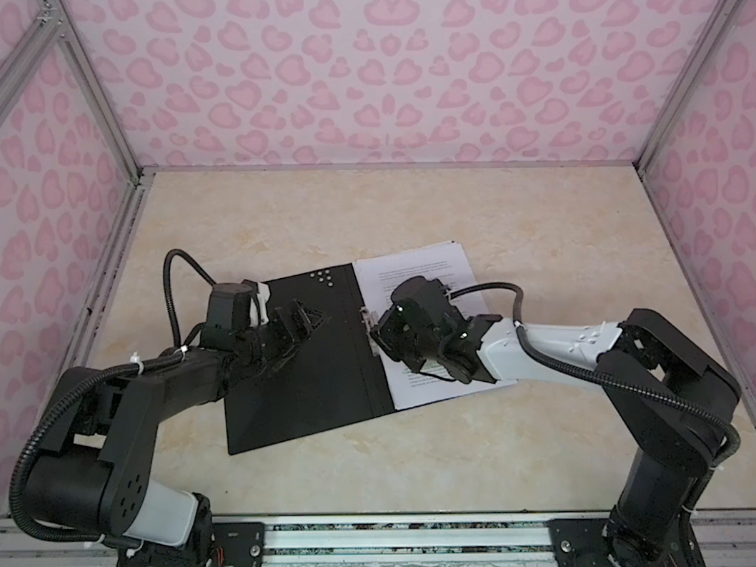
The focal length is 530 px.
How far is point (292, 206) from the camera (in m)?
1.170
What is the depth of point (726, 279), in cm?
101.9
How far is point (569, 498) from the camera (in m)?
0.801
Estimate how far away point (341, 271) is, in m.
1.047
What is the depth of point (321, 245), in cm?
109.5
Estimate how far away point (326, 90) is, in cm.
111.4
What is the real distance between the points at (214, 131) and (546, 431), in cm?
88.3
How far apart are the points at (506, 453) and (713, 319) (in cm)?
52.5
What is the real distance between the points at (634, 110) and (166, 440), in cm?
112.2
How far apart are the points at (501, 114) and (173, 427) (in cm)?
88.4
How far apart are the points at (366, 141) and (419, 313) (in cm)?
58.3
